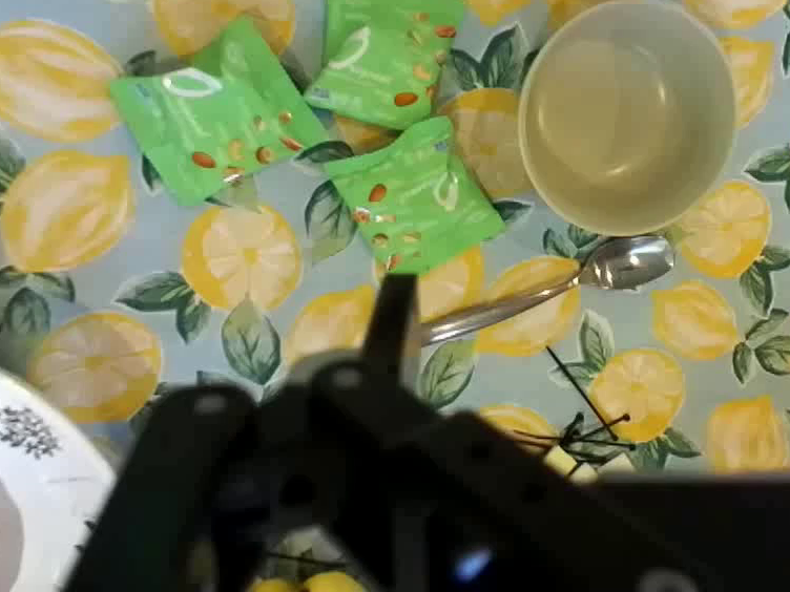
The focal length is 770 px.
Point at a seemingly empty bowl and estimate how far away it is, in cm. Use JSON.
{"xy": [627, 118], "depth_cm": 53.0}
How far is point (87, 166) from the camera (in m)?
0.469
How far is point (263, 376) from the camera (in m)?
0.523
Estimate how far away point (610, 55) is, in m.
0.519
